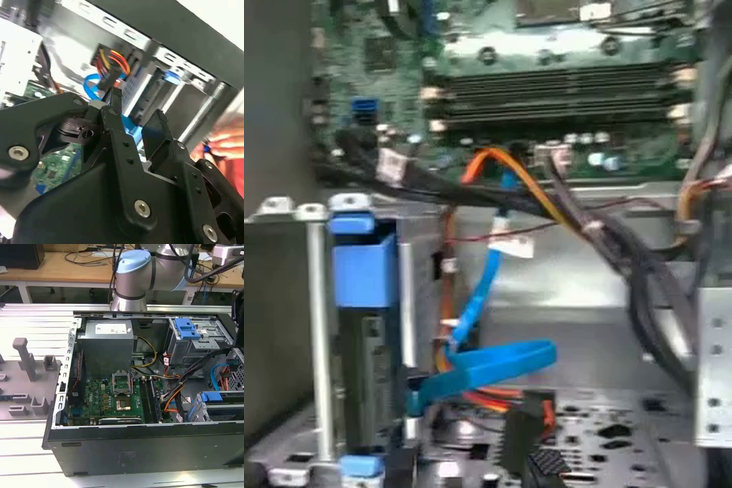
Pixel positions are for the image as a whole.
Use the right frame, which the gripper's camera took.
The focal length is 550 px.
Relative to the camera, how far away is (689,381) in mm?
243

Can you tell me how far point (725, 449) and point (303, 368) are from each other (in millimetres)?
245

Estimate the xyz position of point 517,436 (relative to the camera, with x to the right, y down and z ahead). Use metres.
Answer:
(0.011, 0.070, 0.197)

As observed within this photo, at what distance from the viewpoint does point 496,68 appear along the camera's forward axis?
1.165ft

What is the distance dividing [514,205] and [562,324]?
11.1cm

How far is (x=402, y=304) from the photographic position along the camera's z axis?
0.24 m

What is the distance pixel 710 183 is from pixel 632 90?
0.07m

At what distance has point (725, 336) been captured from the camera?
0.679ft

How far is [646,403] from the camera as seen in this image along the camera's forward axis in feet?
1.19

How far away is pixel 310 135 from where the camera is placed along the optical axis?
0.35m

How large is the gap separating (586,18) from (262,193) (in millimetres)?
222

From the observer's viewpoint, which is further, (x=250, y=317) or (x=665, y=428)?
(x=665, y=428)

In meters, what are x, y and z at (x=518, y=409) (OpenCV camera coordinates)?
(0.011, 0.060, 0.198)

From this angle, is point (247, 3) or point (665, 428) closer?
point (247, 3)

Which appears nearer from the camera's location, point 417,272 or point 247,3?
point 417,272

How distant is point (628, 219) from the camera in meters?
0.37

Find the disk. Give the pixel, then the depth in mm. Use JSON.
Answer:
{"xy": [362, 340], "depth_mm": 233}

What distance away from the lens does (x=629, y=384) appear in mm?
374
